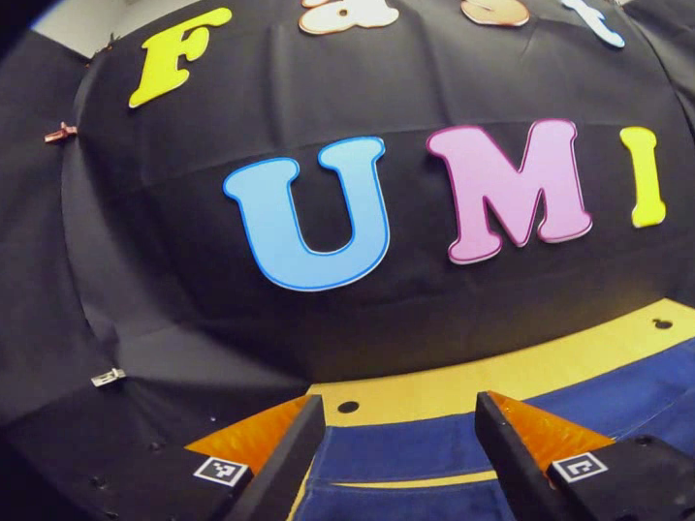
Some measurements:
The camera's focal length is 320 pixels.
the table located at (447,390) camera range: 61.9 cm
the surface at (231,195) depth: 59.0 cm
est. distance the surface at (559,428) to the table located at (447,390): 61.8 cm
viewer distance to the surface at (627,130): 48.2 cm
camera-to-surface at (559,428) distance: 7.9 cm
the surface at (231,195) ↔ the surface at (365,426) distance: 59.3 cm
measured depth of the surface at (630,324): 55.3 cm
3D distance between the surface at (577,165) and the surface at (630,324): 51.3 cm
